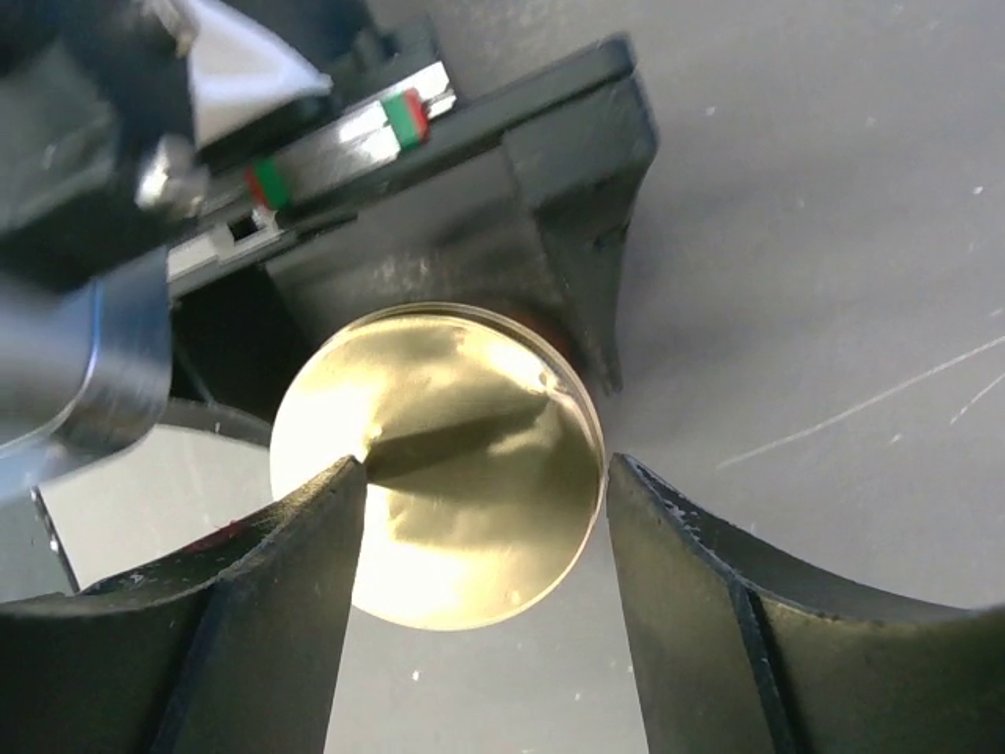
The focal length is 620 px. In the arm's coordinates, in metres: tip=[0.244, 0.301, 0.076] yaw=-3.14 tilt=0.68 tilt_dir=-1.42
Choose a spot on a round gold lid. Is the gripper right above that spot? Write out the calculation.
Round gold lid: pixel (473, 428)
Spot straight below the gripper: (487, 465)
Offset right in the image: about -0.003 m
Offset up in the image: about 0.010 m
Image right, in the arm's axes = (cos(yaw), sin(yaw)) = (cos(-3.14), sin(-3.14)) = (-1.000, -0.002)
Image up, in the arm's axes = (-sin(yaw), cos(yaw)) = (0.002, -1.000)
Move = offset right * image right + offset up * image up = -0.003 * (-1.000, -0.002) + 0.010 * (0.002, -1.000) = (0.003, -0.010) m
Goal = tip + move = (0.244, 0.301) + (0.003, -0.010) = (0.247, 0.291) m
Distance to move = sqrt(0.003^2 + (-0.010)^2) = 0.010 m
Lined up (within 0.02 m)? 0.010 < 0.02, so yes
